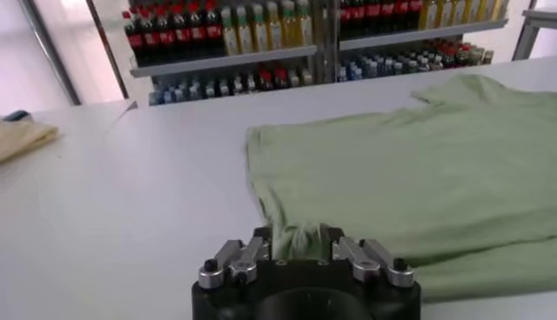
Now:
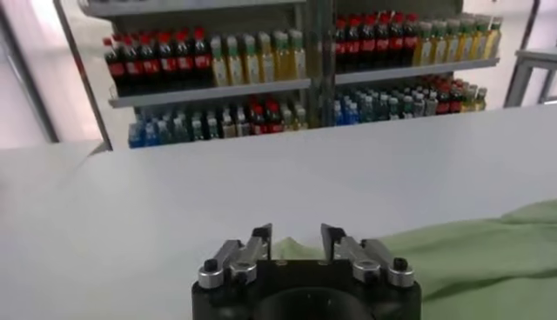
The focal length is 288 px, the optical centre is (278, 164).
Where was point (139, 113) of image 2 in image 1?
[157, 83]
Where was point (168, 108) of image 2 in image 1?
[183, 77]
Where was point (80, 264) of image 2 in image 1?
[133, 179]
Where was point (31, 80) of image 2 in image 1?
[56, 54]
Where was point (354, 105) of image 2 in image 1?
[359, 71]
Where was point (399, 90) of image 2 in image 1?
[405, 55]
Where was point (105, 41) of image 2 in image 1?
[124, 14]
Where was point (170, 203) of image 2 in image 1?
[193, 142]
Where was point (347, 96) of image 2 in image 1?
[353, 62]
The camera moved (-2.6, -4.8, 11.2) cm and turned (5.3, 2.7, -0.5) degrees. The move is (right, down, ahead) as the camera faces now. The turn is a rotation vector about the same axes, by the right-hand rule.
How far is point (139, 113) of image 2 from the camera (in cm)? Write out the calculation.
Match in image 1: (157, 83)
Lens distortion: small
Without the rotation = (157, 83) rotated by (-5.3, -2.7, 0.5) degrees = (144, 109)
Shift in x = 144 − 139 = 5 px, too small to triangulate
Depth ≈ 156.4 cm
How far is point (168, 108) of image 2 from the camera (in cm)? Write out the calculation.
Match in image 1: (183, 77)
Lens distortion: small
Without the rotation = (183, 77) rotated by (-5.3, -2.7, 0.5) degrees = (171, 103)
Shift in y = 103 − 108 = -5 px, too small to triangulate
Depth ≈ 152.4 cm
